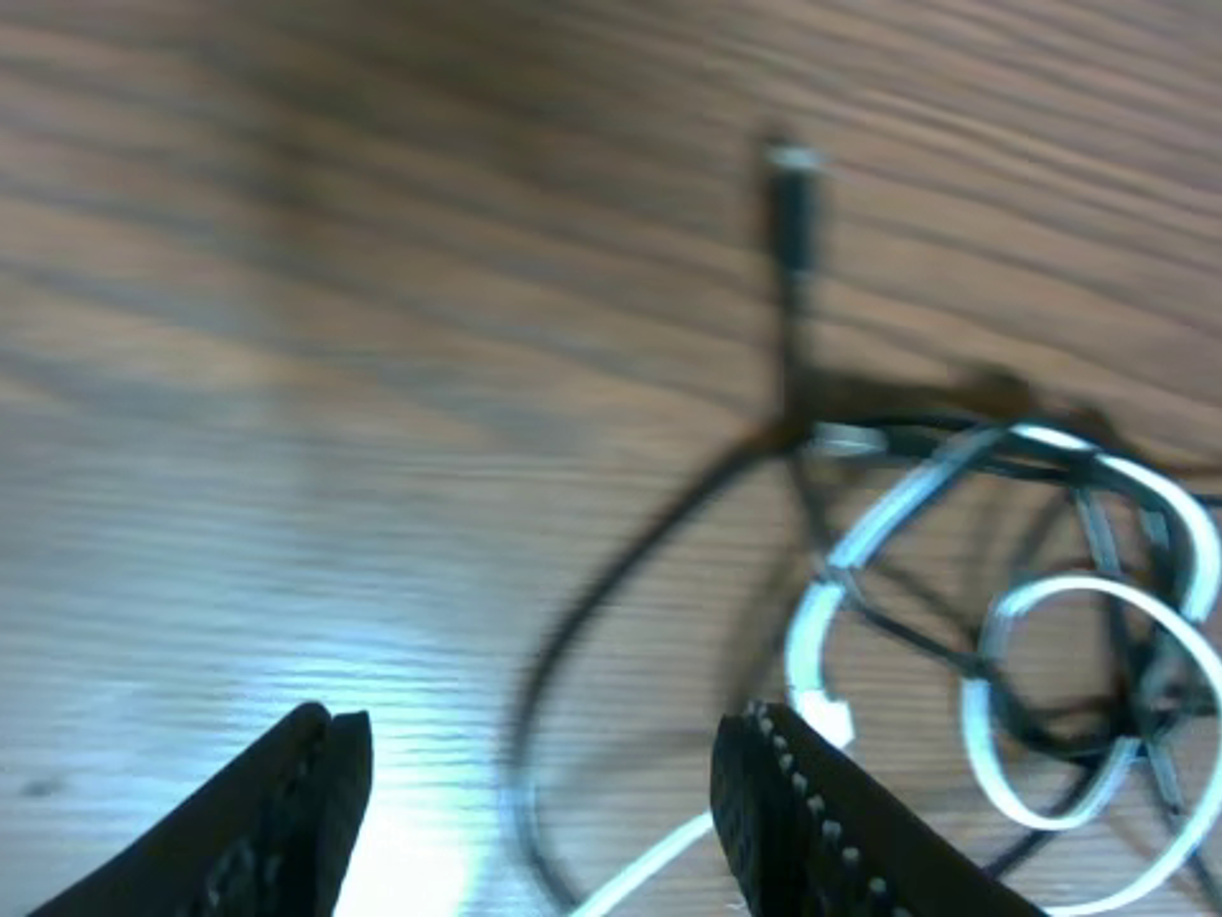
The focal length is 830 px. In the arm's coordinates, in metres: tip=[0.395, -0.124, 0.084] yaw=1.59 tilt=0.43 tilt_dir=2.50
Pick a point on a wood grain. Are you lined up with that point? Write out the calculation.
Wood grain: pixel (248, 317)
Spot straight below the gripper: (427, 560)
Gap right in the image ~ -0.036 m
Gap up in the image ~ 0.053 m
Image right, in the arm's axes = (cos(yaw), sin(yaw)) = (cos(1.59), sin(1.59)) = (-0.019, 1.000)
Image up, in the arm's axes = (-sin(yaw), cos(yaw)) = (-1.000, -0.019)
Move = gap right * image right + gap up * image up = -0.036 * (-0.019, 1.000) + 0.053 * (-1.000, -0.019) = (-0.052, -0.037) m
Goal = tip + move = (0.395, -0.124) + (-0.052, -0.037) = (0.343, -0.161) m
Length of the move = sqrt((-0.052)**2 + (-0.037)**2) = 0.064 m
Lined up (within 0.02 m)? 0.064 >= 0.02, so no
